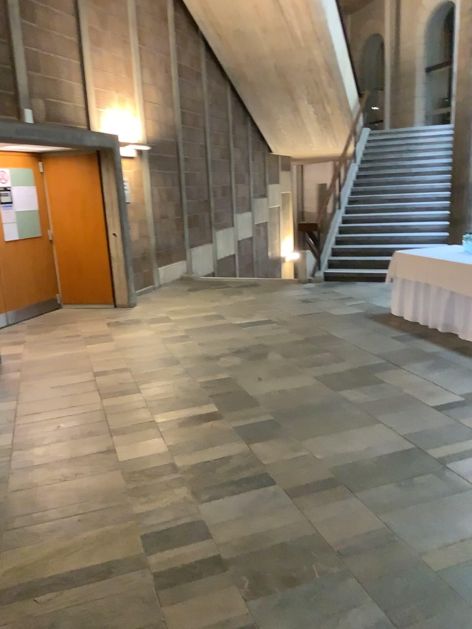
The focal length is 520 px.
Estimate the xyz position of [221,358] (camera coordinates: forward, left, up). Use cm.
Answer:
(484, 15, -43)

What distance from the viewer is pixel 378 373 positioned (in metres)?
4.30

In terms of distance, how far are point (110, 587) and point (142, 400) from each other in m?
1.91

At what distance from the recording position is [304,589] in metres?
2.04

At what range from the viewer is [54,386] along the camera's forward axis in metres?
4.32

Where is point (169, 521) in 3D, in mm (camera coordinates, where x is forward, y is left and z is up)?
(2498, 321, -992)

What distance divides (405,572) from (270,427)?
143 centimetres

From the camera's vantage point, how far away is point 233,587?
6.78 ft

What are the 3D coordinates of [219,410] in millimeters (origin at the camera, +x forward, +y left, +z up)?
(3719, 129, -693)

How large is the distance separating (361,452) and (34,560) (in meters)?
1.79

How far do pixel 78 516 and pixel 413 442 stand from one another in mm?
1922

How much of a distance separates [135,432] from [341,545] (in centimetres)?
162

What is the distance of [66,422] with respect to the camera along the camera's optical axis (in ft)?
11.9

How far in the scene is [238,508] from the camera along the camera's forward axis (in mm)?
2574

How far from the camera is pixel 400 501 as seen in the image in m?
2.56

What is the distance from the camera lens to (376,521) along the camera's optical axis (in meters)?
2.43

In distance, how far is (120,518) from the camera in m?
2.54
